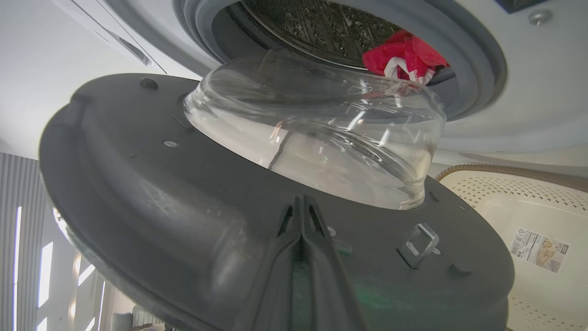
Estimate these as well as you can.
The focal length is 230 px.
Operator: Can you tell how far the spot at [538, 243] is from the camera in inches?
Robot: 15.6 in.
